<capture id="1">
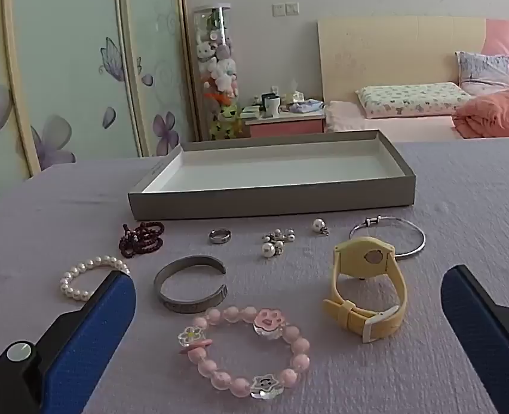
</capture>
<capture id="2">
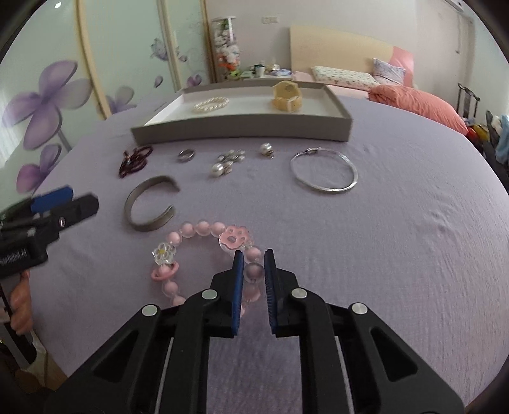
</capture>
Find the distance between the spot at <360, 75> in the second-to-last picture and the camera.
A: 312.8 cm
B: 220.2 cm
B
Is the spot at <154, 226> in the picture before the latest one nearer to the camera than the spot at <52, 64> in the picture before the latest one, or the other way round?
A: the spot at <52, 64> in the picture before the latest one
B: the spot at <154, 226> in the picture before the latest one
B
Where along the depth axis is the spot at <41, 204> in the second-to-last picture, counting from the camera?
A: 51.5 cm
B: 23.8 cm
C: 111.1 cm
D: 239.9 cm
A
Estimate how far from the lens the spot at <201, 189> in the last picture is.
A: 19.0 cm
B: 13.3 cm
A
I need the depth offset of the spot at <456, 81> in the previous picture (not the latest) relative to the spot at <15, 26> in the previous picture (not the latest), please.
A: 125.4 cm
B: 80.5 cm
A
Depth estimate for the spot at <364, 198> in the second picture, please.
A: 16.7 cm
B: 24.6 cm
A
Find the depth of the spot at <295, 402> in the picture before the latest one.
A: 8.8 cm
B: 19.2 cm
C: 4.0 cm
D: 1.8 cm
B
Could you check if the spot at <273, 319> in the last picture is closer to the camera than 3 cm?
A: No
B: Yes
A
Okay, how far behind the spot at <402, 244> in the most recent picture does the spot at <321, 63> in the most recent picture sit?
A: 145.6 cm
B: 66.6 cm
A
